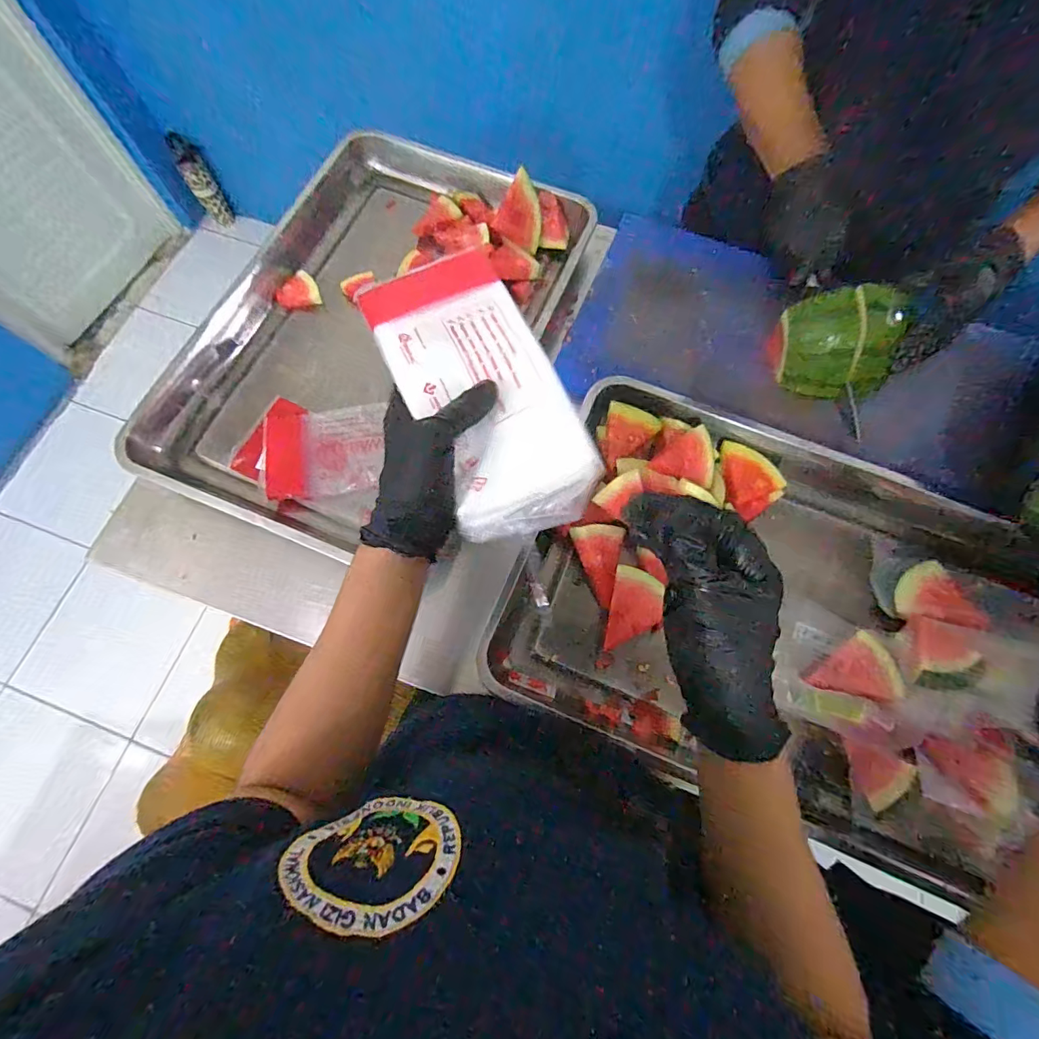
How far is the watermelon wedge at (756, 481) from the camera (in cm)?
56.2
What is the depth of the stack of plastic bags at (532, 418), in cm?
34.2
